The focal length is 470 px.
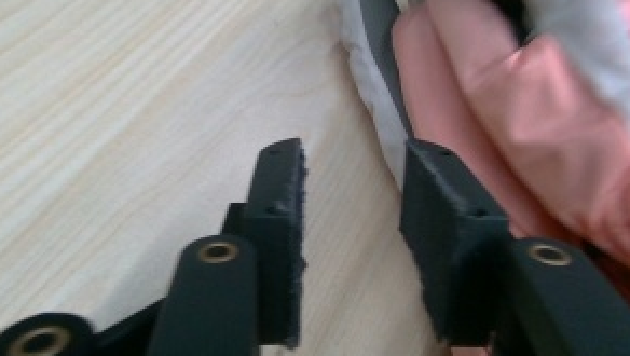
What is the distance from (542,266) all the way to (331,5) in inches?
7.03

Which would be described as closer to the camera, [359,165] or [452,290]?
[452,290]

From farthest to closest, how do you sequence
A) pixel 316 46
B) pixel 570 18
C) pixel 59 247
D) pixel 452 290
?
pixel 316 46, pixel 59 247, pixel 570 18, pixel 452 290

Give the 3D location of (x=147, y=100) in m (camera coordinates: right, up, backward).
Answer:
(-0.066, 0.031, -0.182)

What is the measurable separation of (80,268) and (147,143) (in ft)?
0.162

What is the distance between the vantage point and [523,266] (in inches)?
2.72

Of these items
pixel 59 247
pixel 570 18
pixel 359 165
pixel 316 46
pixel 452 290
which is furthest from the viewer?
pixel 316 46

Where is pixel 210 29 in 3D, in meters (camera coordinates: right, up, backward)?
(-0.046, 0.066, -0.203)

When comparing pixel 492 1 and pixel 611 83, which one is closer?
pixel 611 83

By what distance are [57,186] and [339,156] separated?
0.102 meters

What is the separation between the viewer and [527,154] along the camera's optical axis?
146mm

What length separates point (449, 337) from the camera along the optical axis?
3.25 inches

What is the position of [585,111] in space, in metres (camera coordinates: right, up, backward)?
(0.081, 0.020, -0.138)

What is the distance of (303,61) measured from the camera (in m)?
0.201

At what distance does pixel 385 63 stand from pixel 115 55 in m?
0.111

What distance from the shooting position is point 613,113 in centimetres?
13.5

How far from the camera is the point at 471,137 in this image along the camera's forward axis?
0.164 meters

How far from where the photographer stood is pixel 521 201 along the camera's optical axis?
15.8 cm

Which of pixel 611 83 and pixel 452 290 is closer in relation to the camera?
pixel 452 290

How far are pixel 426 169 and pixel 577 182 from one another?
0.074 meters

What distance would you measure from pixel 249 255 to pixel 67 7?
180 millimetres

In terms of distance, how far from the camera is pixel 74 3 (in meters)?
0.200

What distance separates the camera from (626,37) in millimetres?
129
